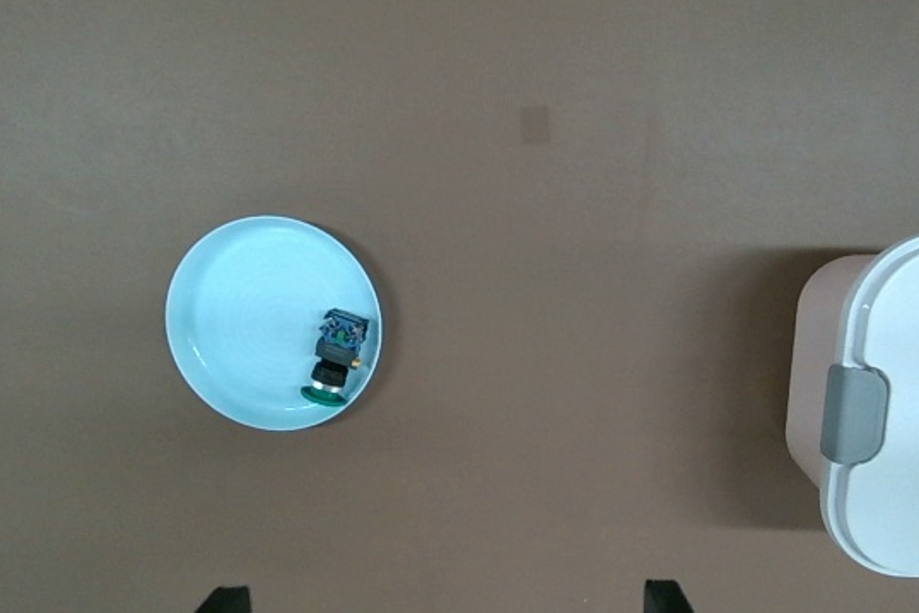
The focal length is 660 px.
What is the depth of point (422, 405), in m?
0.59
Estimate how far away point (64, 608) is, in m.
0.63
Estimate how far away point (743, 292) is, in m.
0.57
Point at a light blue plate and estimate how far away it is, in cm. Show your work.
Location: (255, 286)
Endpoints: (166, 323), (381, 323)
Span in pixels = 381 − 166 = 215 px
Actual span ≈ 18.4 cm
Distance from the camera = focal length × actual span / span in pixels = 660 × 18.4 / 215 = 56.5 cm
